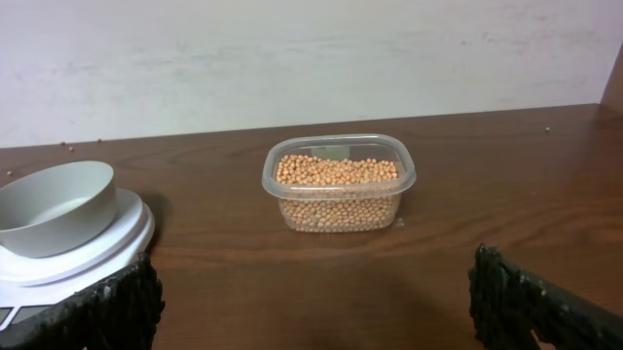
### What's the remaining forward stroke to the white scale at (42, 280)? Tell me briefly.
Looks like 14.6 cm.

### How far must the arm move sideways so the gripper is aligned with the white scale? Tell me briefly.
Just about 24.5 cm to the left.

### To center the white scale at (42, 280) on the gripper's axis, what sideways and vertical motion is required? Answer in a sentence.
Go 24.5 cm to the left and 13.8 cm down.

